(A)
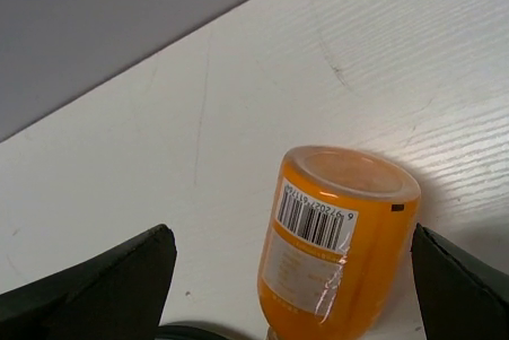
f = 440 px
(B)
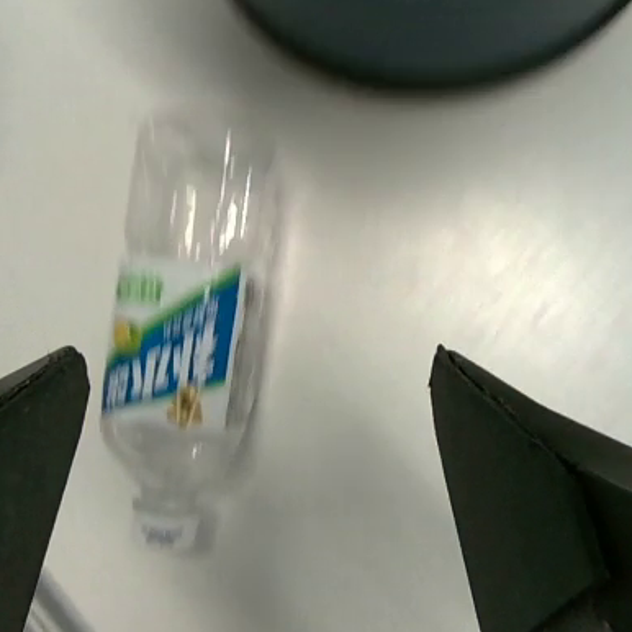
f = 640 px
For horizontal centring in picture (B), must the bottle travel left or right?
Right

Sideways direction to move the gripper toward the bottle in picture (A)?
Right

